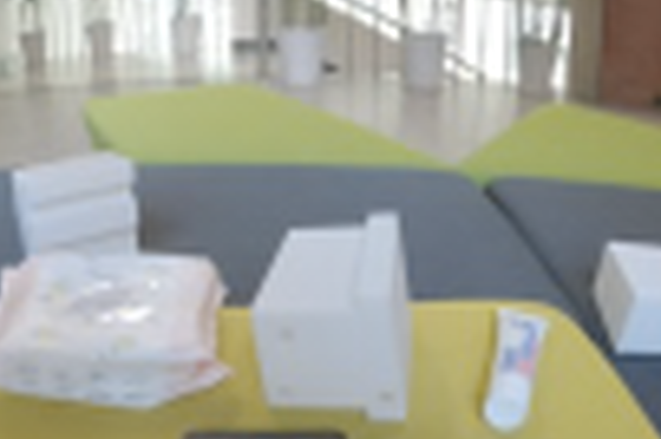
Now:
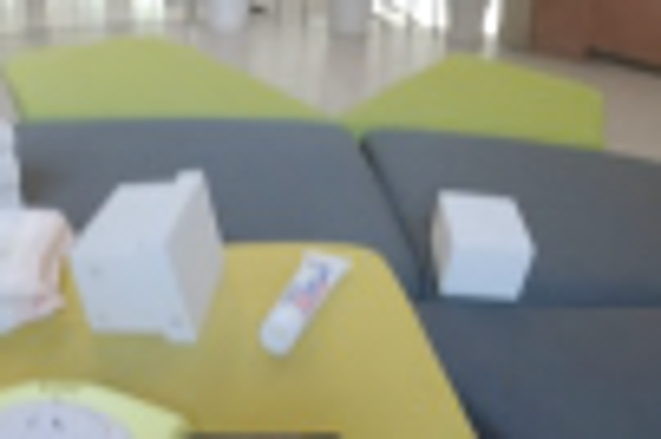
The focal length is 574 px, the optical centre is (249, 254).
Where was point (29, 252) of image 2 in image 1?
[182, 307]
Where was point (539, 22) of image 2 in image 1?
[607, 72]
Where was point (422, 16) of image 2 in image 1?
[491, 70]
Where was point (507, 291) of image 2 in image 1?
out of view
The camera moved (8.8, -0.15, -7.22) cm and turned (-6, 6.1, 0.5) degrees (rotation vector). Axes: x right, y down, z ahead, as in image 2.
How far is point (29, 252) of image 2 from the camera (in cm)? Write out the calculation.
Match in image 1: (182, 307)
Lens distortion: too large to triangulate
Depth by eye ≈ 40.4 cm
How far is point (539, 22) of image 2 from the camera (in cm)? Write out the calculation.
Match in image 1: (607, 72)
Lens distortion: too large to triangulate
Depth by eye ≈ 398.9 cm
